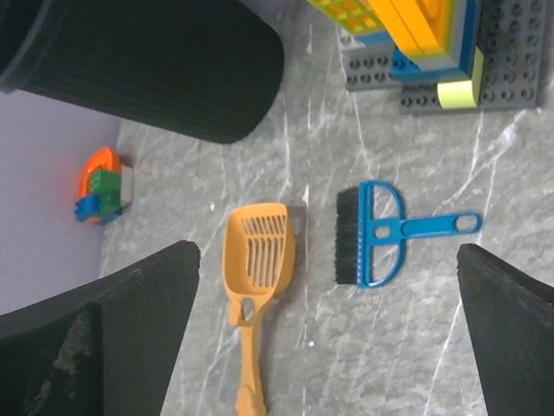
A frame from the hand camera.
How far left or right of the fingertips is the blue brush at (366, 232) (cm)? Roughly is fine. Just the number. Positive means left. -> -3
